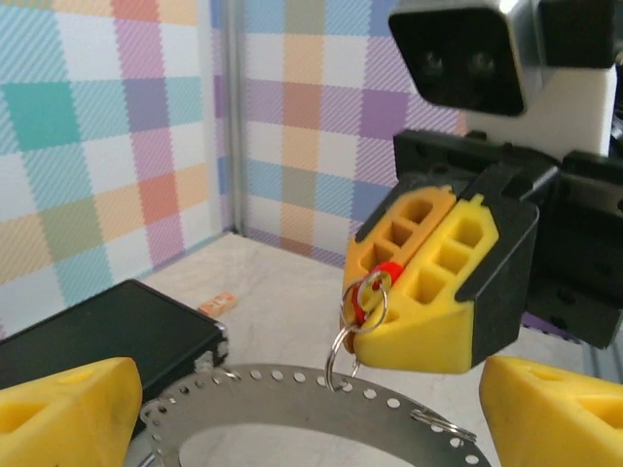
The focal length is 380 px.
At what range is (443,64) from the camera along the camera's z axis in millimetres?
122

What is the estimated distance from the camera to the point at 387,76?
2.232ft

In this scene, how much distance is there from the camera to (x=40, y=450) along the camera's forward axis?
0.201 feet

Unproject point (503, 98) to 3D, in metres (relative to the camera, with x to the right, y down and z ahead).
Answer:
(0.061, -0.042, 0.117)

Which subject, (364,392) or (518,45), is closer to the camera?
(518,45)

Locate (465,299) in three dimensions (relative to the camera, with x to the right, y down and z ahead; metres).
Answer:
(0.047, 0.019, 0.113)

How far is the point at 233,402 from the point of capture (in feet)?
0.47

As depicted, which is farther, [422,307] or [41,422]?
[422,307]

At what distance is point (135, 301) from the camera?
1.757 ft

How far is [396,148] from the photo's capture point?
175mm

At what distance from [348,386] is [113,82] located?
65.5 centimetres

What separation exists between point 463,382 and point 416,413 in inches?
17.68

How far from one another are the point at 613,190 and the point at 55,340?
1.771 ft

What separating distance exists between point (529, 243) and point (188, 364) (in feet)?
1.38

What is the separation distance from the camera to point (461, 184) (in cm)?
13.9

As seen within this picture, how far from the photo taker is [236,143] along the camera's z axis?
2.853ft

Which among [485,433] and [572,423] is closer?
[572,423]
